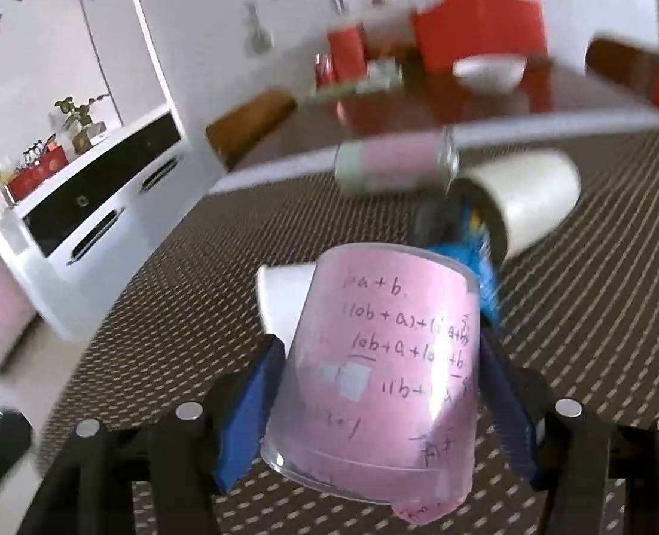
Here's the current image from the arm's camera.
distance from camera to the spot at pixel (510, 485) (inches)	6.1
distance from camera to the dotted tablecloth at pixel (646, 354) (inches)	6.7
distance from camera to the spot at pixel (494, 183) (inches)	9.7
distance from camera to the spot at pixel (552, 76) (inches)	27.3
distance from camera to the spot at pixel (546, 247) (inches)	10.9
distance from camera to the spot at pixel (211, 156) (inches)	62.8
